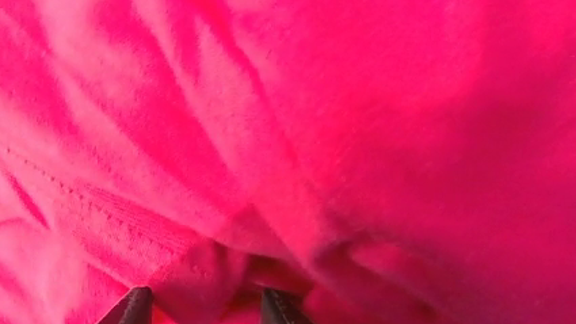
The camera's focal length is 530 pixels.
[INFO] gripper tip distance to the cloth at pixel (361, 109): 7.8 cm.
